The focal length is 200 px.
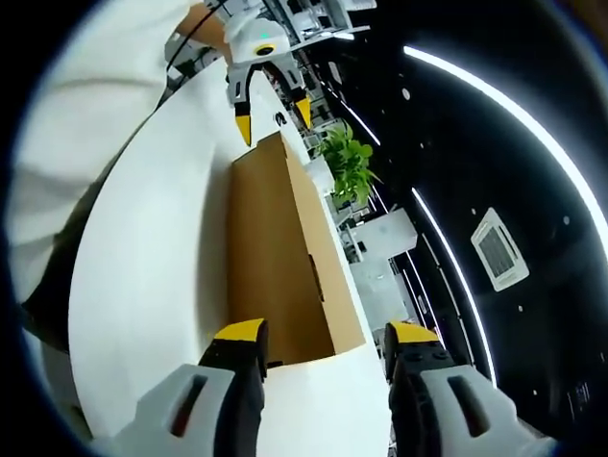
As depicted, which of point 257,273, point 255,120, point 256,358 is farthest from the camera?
point 255,120

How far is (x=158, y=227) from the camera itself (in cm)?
13.5

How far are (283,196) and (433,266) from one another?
6.04 metres

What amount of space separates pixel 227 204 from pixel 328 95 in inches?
244.61

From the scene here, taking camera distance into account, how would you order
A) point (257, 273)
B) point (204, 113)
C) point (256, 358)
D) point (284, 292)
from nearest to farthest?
point (256, 358)
point (284, 292)
point (257, 273)
point (204, 113)

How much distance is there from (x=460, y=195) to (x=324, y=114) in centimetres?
427.7

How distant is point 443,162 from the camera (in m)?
2.56

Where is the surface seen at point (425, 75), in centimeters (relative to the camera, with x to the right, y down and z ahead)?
(163.2, -215.7, 180.8)

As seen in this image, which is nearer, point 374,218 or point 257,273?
point 257,273

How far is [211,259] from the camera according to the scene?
186 millimetres

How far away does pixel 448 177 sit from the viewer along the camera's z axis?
259.3 cm

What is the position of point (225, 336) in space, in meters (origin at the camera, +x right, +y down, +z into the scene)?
(-0.041, 0.054, 0.086)

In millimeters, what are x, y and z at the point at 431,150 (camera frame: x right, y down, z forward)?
(2142, -1348, 2753)

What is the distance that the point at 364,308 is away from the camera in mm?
1111

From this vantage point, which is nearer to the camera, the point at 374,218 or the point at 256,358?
the point at 256,358

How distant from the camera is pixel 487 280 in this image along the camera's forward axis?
85.59 inches

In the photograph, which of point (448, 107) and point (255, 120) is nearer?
point (255, 120)

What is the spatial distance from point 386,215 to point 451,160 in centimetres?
275.0

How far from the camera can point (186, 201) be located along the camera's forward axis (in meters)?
0.18

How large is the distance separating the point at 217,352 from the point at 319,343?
0.08 m

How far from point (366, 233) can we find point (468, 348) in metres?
4.26

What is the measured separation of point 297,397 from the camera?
18.6 cm

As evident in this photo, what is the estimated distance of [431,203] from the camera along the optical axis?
3539 millimetres
